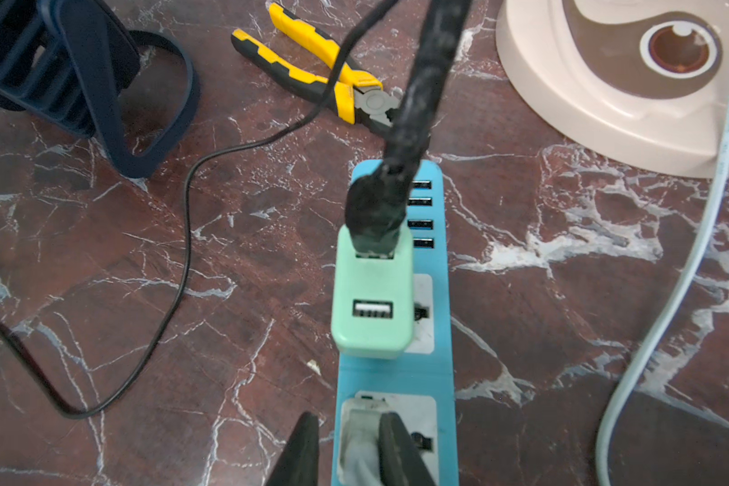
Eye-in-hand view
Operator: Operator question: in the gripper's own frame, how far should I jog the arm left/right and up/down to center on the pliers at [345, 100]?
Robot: Left 0.3 cm, up 8.3 cm
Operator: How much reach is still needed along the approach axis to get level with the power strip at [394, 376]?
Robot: About 2.9 cm
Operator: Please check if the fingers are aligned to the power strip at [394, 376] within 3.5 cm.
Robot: Yes
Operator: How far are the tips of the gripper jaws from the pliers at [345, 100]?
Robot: About 18.2 cm
